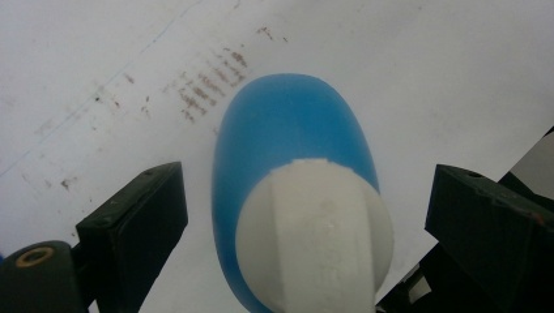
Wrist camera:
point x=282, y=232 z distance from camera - 5 centimeters
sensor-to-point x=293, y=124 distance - 8 centimeters
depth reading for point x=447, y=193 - 8 centimeters
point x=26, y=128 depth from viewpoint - 23 centimeters
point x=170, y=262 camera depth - 24 centimeters
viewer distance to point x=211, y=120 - 24 centimeters
